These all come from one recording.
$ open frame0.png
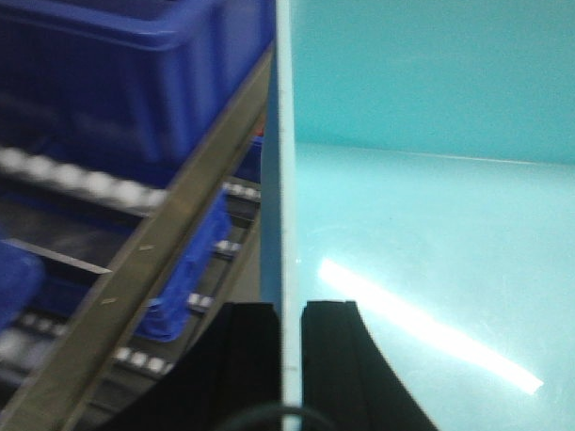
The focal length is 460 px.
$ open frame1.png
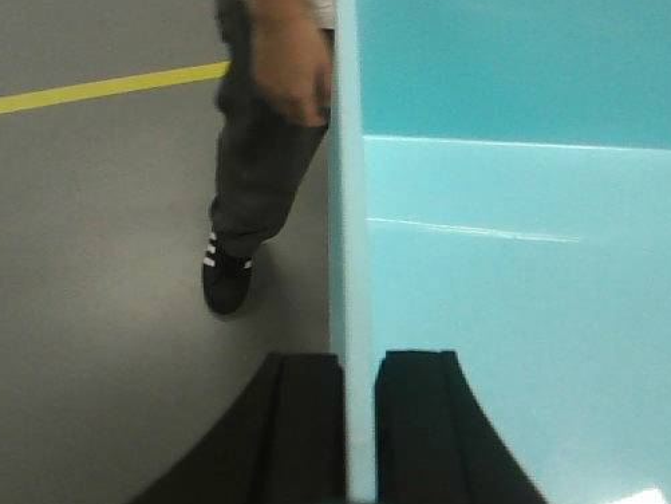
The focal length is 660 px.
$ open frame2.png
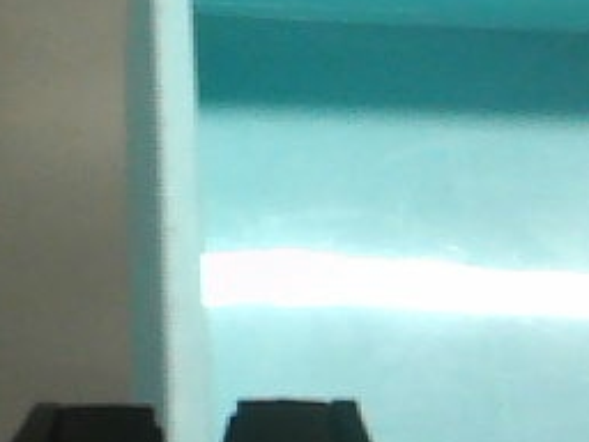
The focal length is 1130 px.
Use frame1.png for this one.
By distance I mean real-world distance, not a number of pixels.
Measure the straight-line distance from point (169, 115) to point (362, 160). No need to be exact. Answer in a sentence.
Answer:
The segment joining point (169, 115) and point (362, 160) has a length of 1621 mm.
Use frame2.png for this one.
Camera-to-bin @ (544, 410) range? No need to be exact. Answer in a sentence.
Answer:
The bin @ (544, 410) appears at a camera distance of 223 mm.
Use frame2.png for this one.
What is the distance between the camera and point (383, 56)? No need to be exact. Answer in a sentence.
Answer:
Point (383, 56) lies at roughly 243 mm from the camera.
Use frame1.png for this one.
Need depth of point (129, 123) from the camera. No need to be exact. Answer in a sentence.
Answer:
The distance between the lens and point (129, 123) is 1650 mm.
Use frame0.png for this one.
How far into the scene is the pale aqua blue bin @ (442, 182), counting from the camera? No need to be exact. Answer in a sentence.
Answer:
From where the picture was taken, the pale aqua blue bin @ (442, 182) is about 244 mm away.
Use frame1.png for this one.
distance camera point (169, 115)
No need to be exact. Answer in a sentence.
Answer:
The z-distance from the camera to point (169, 115) is 1678 mm.
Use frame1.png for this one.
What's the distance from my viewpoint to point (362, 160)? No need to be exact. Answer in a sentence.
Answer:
Seen from the camera, point (362, 160) lies at a depth of 149 mm.
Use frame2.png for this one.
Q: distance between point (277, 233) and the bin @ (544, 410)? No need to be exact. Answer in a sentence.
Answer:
As the crow flies, point (277, 233) to the bin @ (544, 410) is 60 mm.
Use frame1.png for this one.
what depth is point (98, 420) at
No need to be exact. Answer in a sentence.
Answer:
The depth at point (98, 420) is 1227 mm.
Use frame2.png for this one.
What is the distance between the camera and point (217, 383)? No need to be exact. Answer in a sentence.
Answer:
The camera is separated from point (217, 383) by 221 mm.
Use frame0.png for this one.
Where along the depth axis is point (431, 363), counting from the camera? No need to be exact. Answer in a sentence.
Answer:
The estimated depth of point (431, 363) from the camera is 205 mm.
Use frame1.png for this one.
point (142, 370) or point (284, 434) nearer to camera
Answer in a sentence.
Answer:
Weighing point (142, 370) against point (284, 434) for camera distance, the nearer is point (284, 434).
